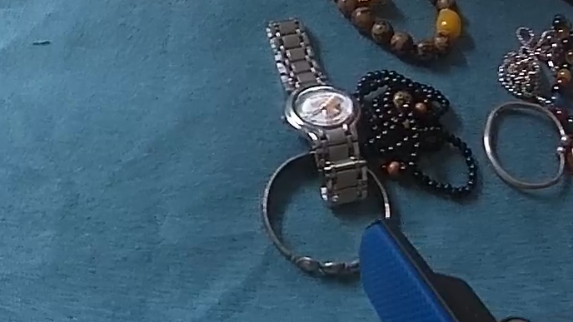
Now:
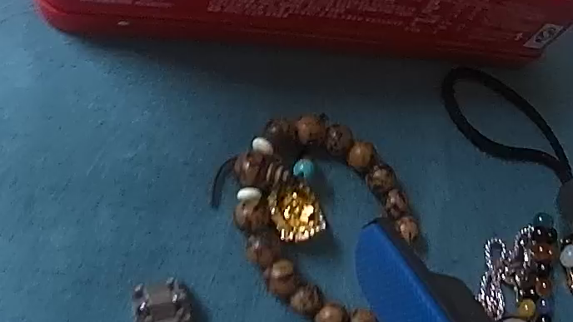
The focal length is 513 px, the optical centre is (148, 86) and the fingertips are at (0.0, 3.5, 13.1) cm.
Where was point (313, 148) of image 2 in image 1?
out of view
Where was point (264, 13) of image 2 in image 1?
out of view
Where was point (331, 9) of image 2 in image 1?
out of view
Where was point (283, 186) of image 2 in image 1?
out of view
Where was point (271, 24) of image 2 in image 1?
out of view
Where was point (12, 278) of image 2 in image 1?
[187, 19]
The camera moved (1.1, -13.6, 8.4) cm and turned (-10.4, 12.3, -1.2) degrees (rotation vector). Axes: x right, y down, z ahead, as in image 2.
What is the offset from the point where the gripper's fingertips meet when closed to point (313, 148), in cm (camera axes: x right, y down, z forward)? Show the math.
Match in image 1: out of view, so can't triangulate
Depth ≈ 18.0 cm
Right of the camera ≈ 6.0 cm
Down from the camera ≈ 2.3 cm
From the fingertips = (right, down, depth) − fingertips = (6.0, 2.3, 18.0) − (0.0, 3.5, 13.1) = (6.0, -1.2, 4.9) cm
Would closing now pinch that exact spot? no
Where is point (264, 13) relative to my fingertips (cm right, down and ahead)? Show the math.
Match in image 1: out of view, so can't triangulate
Depth ≈ 17.9 cm
Right of the camera ≈ 4.2 cm
Down from the camera ≈ -2.6 cm
From the fingertips = (right, down, depth) − fingertips = (4.2, -2.6, 17.9) − (0.0, 3.5, 13.1) = (4.2, -6.1, 4.8) cm
Would closing now pinch that exact spot? no
